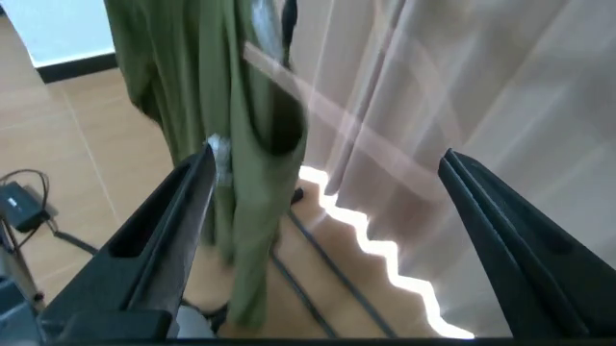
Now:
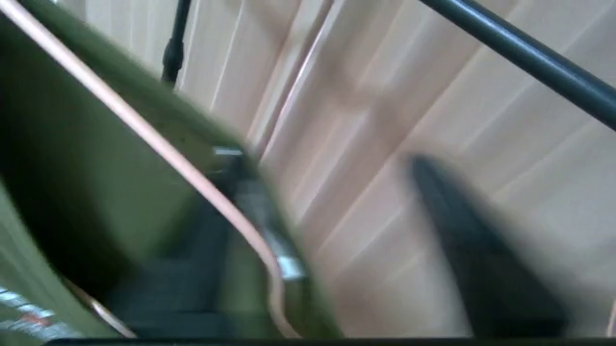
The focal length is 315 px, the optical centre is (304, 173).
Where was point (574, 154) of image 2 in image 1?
out of view
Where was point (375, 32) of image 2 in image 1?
out of view
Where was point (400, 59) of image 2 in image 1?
out of view
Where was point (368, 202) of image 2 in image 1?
[481, 134]
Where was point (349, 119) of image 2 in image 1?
[457, 49]
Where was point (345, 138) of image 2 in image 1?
[453, 70]
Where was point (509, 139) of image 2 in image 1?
out of view
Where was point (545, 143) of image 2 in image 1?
out of view
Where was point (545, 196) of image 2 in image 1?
out of view
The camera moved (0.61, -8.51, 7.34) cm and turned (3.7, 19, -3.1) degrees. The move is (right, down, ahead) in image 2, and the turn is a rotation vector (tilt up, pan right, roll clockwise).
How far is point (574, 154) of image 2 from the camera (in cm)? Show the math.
Same point in image 1: out of view, so can't triangulate
Estimated depth ~ 44.1 cm
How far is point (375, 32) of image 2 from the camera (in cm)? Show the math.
Same point in image 1: out of view, so can't triangulate
Estimated depth ~ 50.0 cm
